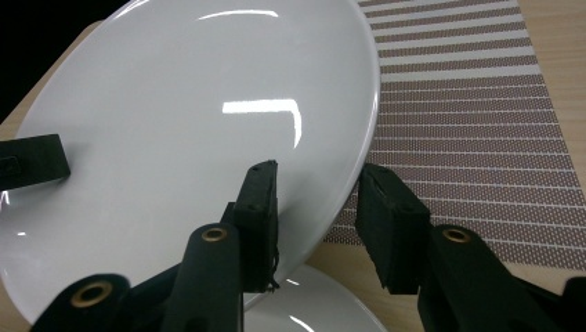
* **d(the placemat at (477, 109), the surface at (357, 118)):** 0.178 meters.
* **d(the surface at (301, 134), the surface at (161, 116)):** 0.092 meters.
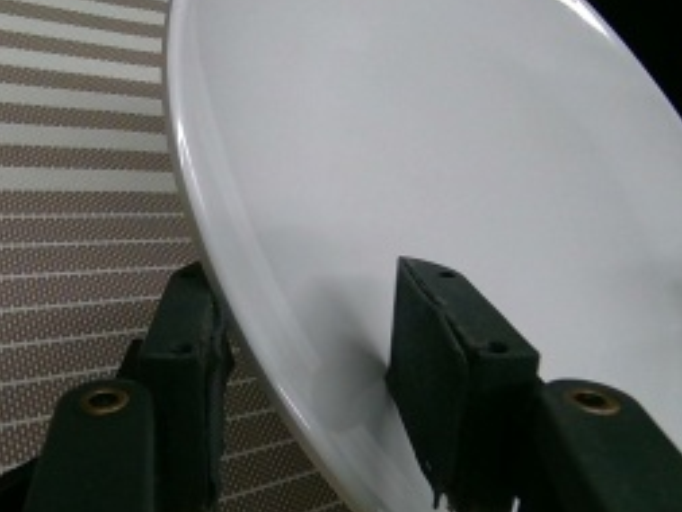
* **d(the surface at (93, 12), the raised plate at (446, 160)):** 0.215 meters.
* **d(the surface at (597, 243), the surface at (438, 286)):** 0.115 meters.
